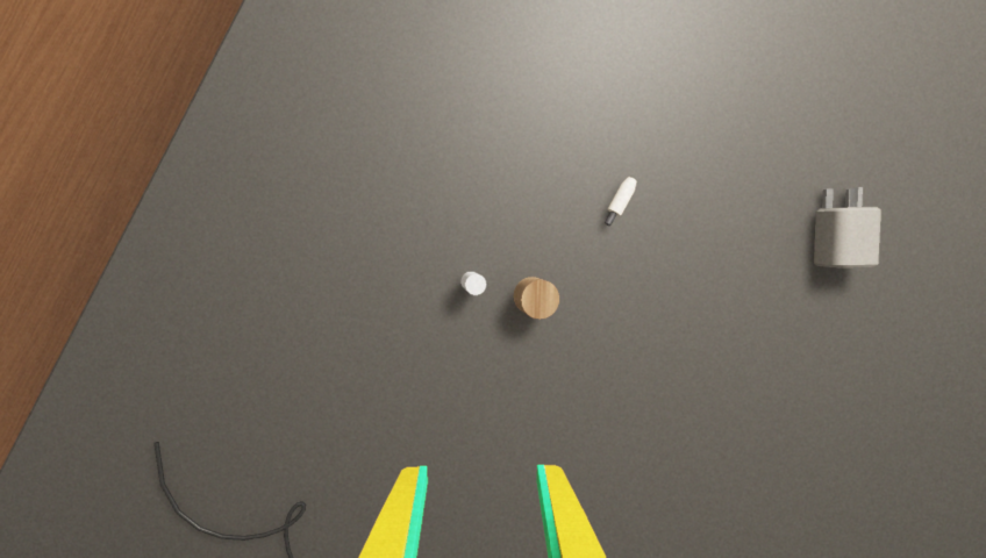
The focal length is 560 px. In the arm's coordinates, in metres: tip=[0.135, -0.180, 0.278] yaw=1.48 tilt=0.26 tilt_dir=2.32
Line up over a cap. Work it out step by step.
Cap: at (473, 283)
Spot straight below the gripper: (412, 301)
Error right in the picture ~ 0.043 m
Error up in the picture ~ 0.015 m
Picture right, in the arm's axes = (cos(yaw), sin(yaw)) = (cos(1.48), sin(1.48)) = (0.091, 0.996)
Picture up, in the arm's axes = (-sin(yaw), cos(yaw)) = (-0.996, 0.091)
Move = error right * picture right + error up * picture up = 0.043 * (0.091, 0.996) + 0.015 * (-0.996, 0.091) = (-0.011, 0.044) m
Goal = tip + move = (0.135, -0.180) + (-0.011, 0.044) = (0.124, -0.136) m
Length of the move = sqrt((-0.011)**2 + 0.044**2) = 0.045 m
Lined up before moving (within 0.02 m)? 0.045 >= 0.02, so no
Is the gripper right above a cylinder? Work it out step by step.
Cylinder: at (536, 298)
Spot straight below the gripper: (412, 301)
Error right in the picture ~ 0.088 m
Error up in the picture ~ 0.003 m
Picture right, in the arm's axes = (cos(yaw), sin(yaw)) = (cos(1.48), sin(1.48)) = (0.091, 0.996)
Picture up, in the arm's axes = (-sin(yaw), cos(yaw)) = (-0.996, 0.091)
Move = error right * picture right + error up * picture up = 0.088 * (0.091, 0.996) + 0.003 * (-0.996, 0.091) = (0.005, 0.088) m
Goal = tip + move = (0.135, -0.180) + (0.005, 0.088) = (0.140, -0.092) m
Length of the move = sqrt(0.005**2 + 0.088**2) = 0.088 m
Lined up (within 0.02 m)? 0.088 >= 0.02, so no
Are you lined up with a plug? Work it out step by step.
Plug: at (621, 200)
Spot straight below the gripper: (412, 301)
Error right in the picture ~ 0.159 m
Error up in the picture ~ 0.075 m
Picture right, in the arm's axes = (cos(yaw), sin(yaw)) = (cos(1.48), sin(1.48)) = (0.091, 0.996)
Picture up, in the arm's axes = (-sin(yaw), cos(yaw)) = (-0.996, 0.091)
Move = error right * picture right + error up * picture up = 0.159 * (0.091, 0.996) + 0.075 * (-0.996, 0.091) = (-0.060, 0.165) m
Goal = tip + move = (0.135, -0.180) + (-0.060, 0.165) = (0.075, -0.015) m
Length of the move = sqrt((-0.060)**2 + 0.165**2) = 0.176 m
Lined up (within 0.02 m)? 0.176 >= 0.02, so no
